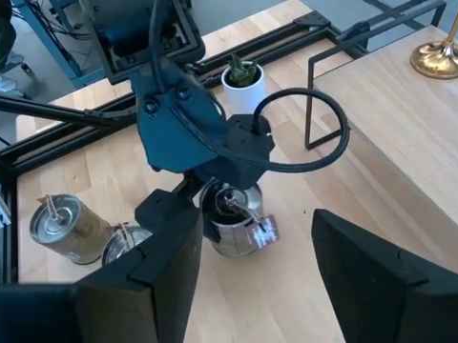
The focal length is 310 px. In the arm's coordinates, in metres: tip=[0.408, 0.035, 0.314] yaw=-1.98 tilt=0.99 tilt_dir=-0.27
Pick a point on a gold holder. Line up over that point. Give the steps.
Gold holder: at (441, 58)
Going straight down, the gripper lands at: (294, 338)
Offset right in the image: about 0.212 m
Offset up in the image: about 0.277 m
Image right, in the arm's axes = (cos(yaw), sin(yaw)) = (cos(-1.98), sin(-1.98)) = (-0.398, -0.917)
Image up, in the arm's axes = (-sin(yaw), cos(yaw)) = (0.917, -0.398)
Move = offset right * image right + offset up * image up = 0.212 * (-0.398, -0.917) + 0.277 * (0.917, -0.398) = (0.170, -0.305) m
New position = tip + move = (0.408, 0.035) + (0.170, -0.305) = (0.578, -0.270) m
Distance to move = sqrt(0.170^2 + (-0.305)^2) = 0.349 m
Lined up before the move (within 0.02 m)? 0.349 >= 0.02, so no
